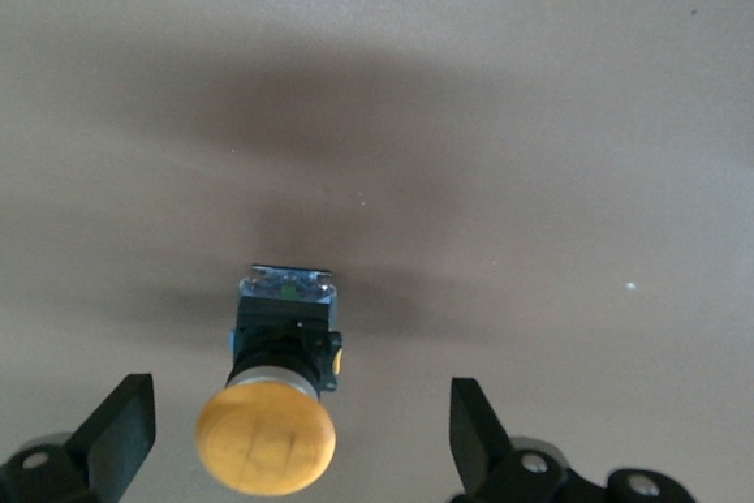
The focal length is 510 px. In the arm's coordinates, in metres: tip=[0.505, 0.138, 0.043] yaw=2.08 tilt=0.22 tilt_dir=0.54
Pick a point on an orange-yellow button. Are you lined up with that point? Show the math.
Orange-yellow button: pixel (267, 446)
Spot straight below the gripper: (307, 390)
Error right in the image ≈ -0.008 m
Error up in the image ≈ 0.008 m, ignoring height (the point only appears below the landing spot because of the viewpoint)
Image right, in the arm's axes = (cos(yaw), sin(yaw)) = (cos(2.08), sin(2.08)) = (-0.487, 0.873)
Image up, in the arm's axes = (-sin(yaw), cos(yaw)) = (-0.873, -0.487)
Move = error right × image right + error up × image up = -0.008 × (-0.487, 0.873) + 0.008 × (-0.873, -0.487) = (-0.003, -0.011) m
Target = tip + move = (0.505, 0.138) + (-0.003, -0.011) = (0.502, 0.127) m
Distance to move = √((-0.003)² + (-0.011)²) = 0.011 m
Lined up (within 0.02 m)? 0.011 < 0.02, so yes
